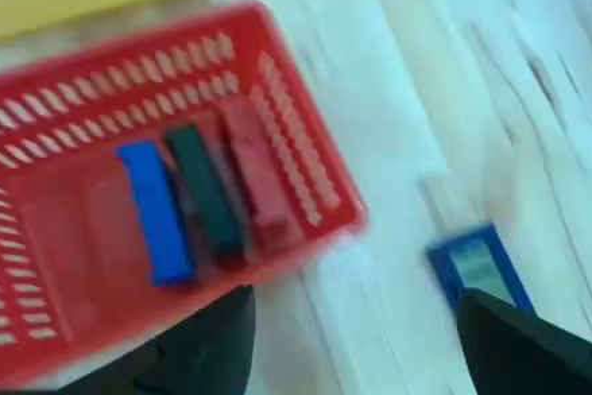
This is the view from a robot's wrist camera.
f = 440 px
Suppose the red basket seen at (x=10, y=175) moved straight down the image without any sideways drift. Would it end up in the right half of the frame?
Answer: no
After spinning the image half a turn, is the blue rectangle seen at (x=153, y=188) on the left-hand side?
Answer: no
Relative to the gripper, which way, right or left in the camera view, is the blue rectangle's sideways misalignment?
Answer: left
